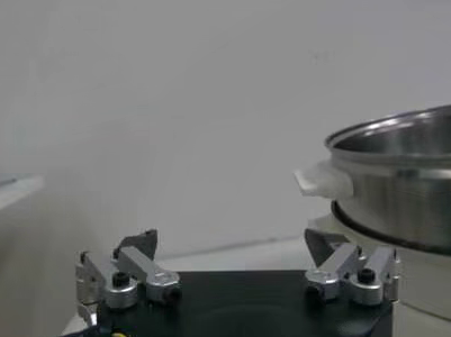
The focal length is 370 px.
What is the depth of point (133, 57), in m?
0.68
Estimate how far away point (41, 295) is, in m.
0.76
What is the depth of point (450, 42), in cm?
63.8
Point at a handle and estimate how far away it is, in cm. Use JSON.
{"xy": [323, 181], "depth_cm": 34.2}
